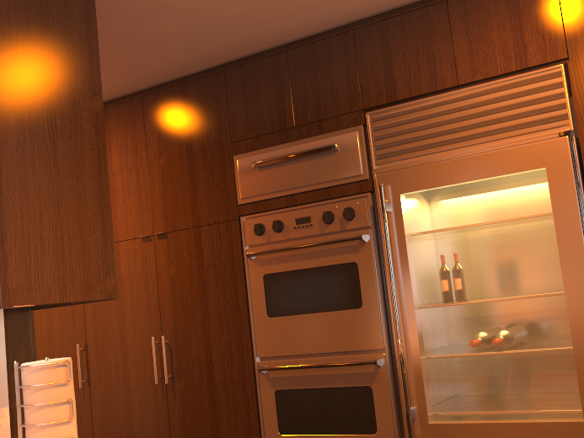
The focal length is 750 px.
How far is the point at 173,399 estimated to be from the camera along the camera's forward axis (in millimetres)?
4061

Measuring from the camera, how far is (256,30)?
3557 millimetres

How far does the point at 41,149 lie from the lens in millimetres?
2357

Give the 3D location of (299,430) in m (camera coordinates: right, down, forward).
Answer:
(0.04, 1.02, 3.60)

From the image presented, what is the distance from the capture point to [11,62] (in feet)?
7.58

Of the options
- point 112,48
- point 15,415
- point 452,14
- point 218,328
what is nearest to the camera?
point 15,415

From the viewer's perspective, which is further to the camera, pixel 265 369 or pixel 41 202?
pixel 265 369

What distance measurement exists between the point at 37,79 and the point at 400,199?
1633 millimetres

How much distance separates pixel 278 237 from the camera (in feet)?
12.1

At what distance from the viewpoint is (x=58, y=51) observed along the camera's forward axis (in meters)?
2.47

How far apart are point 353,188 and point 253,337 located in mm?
924

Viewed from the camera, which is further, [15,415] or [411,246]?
[411,246]

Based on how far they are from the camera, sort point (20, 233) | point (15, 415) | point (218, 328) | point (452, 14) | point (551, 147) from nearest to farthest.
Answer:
point (20, 233) < point (15, 415) < point (551, 147) < point (452, 14) < point (218, 328)

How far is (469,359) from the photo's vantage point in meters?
3.15

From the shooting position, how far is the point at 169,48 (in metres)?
3.69

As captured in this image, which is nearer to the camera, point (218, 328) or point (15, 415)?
point (15, 415)

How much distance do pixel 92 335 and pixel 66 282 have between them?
2.16 meters

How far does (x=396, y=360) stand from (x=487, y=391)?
1.41 ft

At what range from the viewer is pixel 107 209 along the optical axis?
2.54m

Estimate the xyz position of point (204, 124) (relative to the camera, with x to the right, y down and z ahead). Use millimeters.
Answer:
(-466, -506, 4007)

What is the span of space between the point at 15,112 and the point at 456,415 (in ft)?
6.95

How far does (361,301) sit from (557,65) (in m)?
1.34

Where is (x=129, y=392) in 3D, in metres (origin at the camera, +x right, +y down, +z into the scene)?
(-0.90, 0.97, 4.24)
